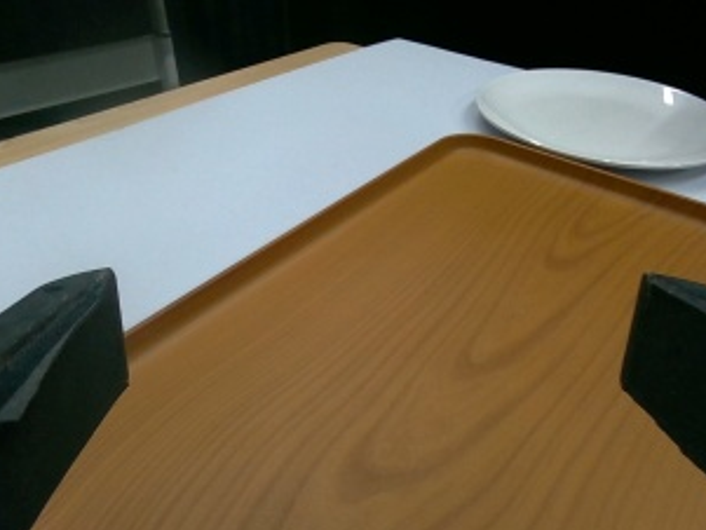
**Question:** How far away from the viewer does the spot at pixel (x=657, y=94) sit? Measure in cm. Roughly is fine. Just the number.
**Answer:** 48

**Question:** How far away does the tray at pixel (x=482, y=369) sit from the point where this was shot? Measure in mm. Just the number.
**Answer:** 233

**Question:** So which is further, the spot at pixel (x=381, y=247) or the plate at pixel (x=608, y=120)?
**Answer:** plate at pixel (x=608, y=120)

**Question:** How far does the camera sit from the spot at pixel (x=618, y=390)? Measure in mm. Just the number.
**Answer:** 228

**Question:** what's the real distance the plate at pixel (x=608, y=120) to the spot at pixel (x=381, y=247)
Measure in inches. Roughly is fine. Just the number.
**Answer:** 11

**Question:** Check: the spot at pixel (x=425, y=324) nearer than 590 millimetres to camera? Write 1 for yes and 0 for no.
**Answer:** 1

